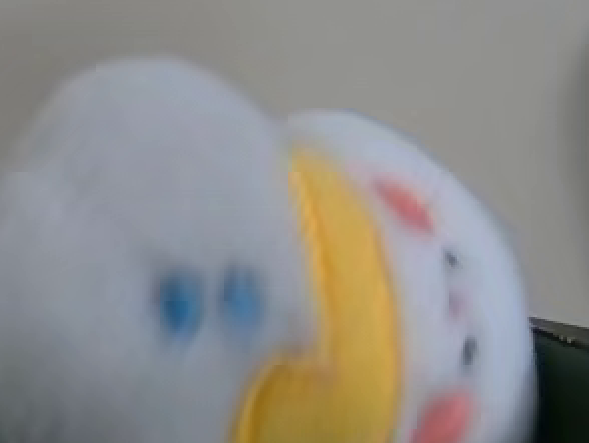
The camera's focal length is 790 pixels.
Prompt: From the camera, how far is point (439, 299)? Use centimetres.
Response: 8.4 centimeters from the camera.

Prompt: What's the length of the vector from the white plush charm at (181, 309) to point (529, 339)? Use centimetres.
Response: They're about 4.4 centimeters apart.

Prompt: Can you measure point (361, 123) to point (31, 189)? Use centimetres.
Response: Just about 4.6 centimeters.

